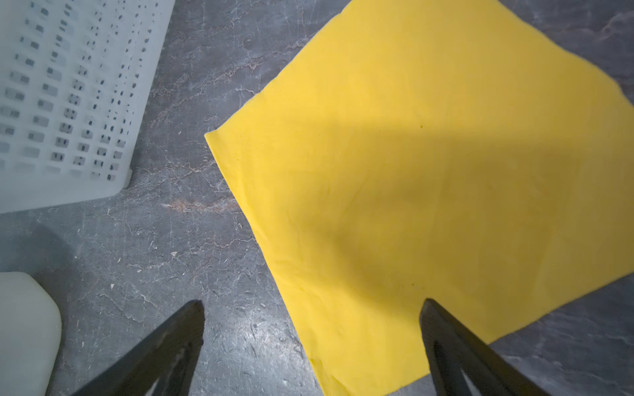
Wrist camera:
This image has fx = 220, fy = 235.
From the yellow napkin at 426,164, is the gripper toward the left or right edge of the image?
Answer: Left
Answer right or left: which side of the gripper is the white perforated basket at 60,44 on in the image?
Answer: Left
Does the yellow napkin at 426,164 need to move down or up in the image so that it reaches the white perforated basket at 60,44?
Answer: Up
